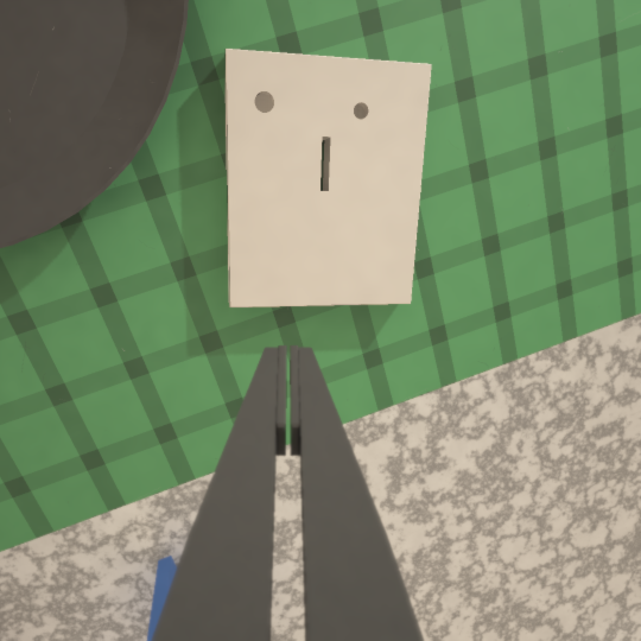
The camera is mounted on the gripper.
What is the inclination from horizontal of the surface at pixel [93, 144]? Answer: 26°
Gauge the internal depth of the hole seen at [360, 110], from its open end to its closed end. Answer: 6 millimeters
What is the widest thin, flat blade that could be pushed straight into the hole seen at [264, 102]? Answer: 10 millimeters
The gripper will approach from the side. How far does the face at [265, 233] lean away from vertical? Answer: 90°
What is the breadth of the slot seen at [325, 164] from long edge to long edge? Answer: 5 millimeters
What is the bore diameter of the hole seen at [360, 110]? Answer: 8 millimeters
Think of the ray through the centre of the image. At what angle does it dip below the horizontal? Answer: 70°
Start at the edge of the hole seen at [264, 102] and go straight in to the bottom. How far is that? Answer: 5 millimeters
